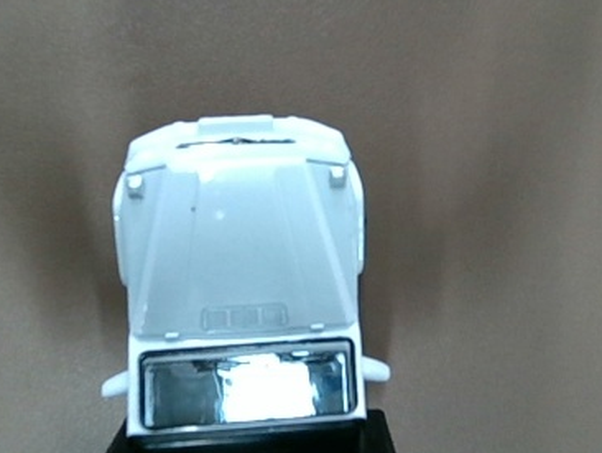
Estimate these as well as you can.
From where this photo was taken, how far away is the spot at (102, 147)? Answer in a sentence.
Its depth is about 14.7 cm.

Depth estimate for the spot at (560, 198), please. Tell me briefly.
About 16.2 cm from the camera.

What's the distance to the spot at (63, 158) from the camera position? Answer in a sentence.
It's roughly 14.7 cm from the lens.

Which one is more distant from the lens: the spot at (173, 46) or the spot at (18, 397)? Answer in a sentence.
The spot at (18, 397) is further.

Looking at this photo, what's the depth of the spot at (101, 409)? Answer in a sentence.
Its depth is about 16.7 cm.

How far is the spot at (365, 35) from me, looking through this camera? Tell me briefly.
14.5 cm or so.

